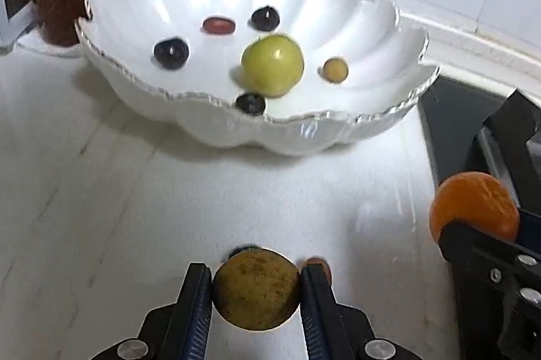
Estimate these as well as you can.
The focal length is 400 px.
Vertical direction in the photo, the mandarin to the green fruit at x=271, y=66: up.
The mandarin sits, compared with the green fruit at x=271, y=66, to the right in the photo.
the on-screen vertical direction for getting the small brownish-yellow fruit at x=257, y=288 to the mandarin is up
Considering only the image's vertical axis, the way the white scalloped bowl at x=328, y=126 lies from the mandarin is up.
